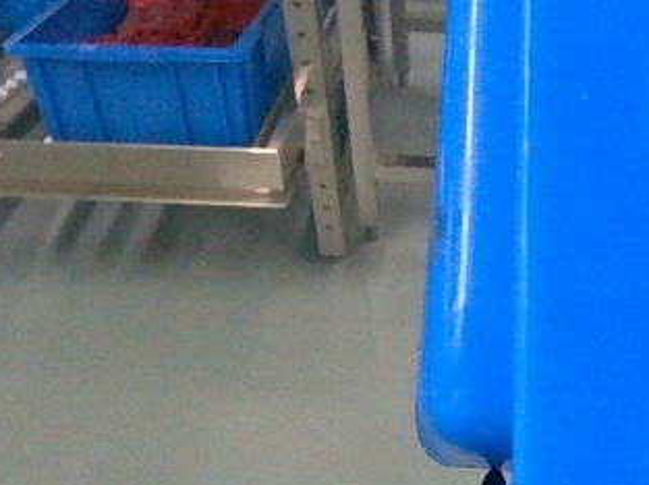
Is the spot at pixel (309, 40) more than 0.9 metres from where the picture was taken?
Answer: yes
distance from camera to the metal roller shelf at (44, 166)? Roughly is fine.
Answer: Somewhere near 1.4 metres.
Work out how much farther the spot at pixel (75, 94) lies from the camera than the spot at pixel (627, 401) does. Roughly is fine.
Answer: The gap is 1.3 metres.
Give the depth of the spot at pixel (100, 139) relative to the camera. Roughly is fine.
Answer: Close to 1.4 metres.
At what distance from the camera does the spot at pixel (247, 52) appear? Roughly is fine.
Answer: The depth is 1.3 metres.
Tell me if the spot at pixel (461, 224) is nearer to the camera than 0.1 metres.
Answer: yes
